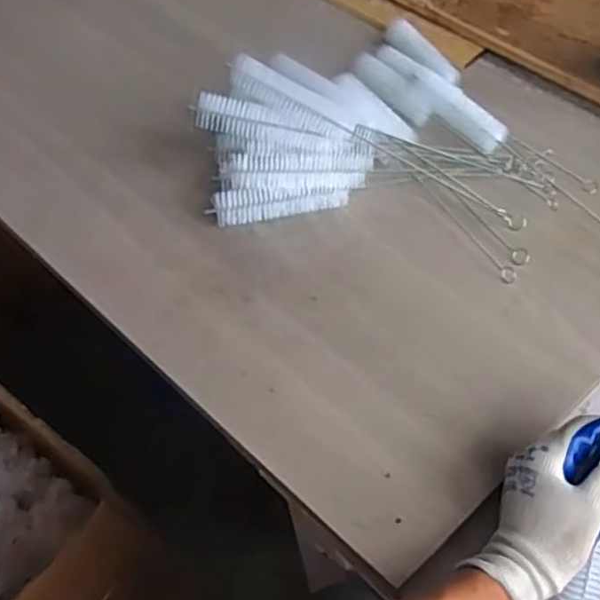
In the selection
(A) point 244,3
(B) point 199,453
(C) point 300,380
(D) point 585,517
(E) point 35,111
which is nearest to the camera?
(D) point 585,517

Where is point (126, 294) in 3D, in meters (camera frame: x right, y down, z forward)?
(-0.154, 0.000, 0.675)

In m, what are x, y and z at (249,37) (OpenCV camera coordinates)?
(-0.056, -0.322, 0.964)

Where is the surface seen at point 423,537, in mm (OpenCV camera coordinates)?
(91, 174, 494)

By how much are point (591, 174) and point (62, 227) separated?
53.0cm

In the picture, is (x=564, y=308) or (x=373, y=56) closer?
(x=564, y=308)

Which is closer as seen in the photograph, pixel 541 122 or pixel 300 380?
pixel 300 380

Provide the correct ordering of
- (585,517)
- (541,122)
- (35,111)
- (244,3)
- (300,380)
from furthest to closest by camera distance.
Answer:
(244,3) → (35,111) → (541,122) → (300,380) → (585,517)

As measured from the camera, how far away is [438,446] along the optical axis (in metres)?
0.543

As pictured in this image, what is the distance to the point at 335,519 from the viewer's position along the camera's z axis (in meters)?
0.516

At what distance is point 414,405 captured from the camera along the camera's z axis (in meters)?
0.572

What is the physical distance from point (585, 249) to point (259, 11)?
566 millimetres

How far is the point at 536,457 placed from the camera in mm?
459

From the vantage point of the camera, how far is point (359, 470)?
53.9 centimetres

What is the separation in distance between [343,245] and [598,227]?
9.69 inches

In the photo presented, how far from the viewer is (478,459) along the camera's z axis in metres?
0.529

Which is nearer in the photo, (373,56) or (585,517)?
(585,517)

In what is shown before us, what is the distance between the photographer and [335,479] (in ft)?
1.766

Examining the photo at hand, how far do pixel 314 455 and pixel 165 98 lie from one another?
1.659ft

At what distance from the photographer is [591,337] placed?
604 millimetres

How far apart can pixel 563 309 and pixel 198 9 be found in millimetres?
650

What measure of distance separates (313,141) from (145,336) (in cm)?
25.9

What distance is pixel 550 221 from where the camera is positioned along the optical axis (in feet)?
2.244
